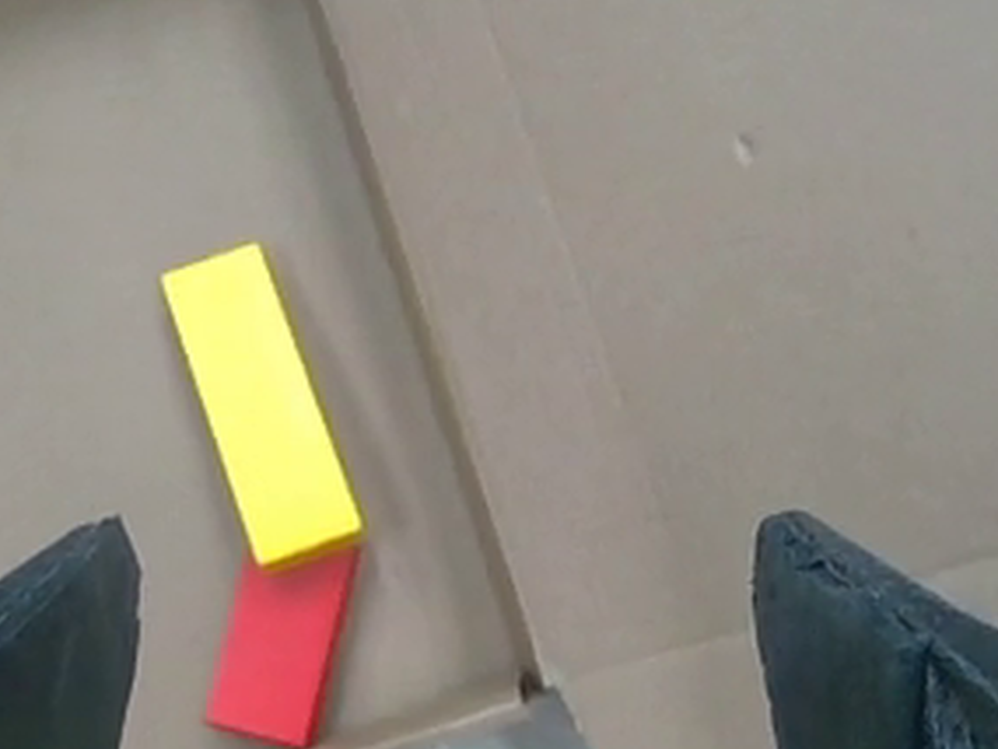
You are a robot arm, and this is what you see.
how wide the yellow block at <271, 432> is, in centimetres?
2.9 cm
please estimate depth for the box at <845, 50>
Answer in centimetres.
27.0 cm
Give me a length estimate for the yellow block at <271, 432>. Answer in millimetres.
87 mm
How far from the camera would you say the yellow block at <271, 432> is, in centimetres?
36.1 cm
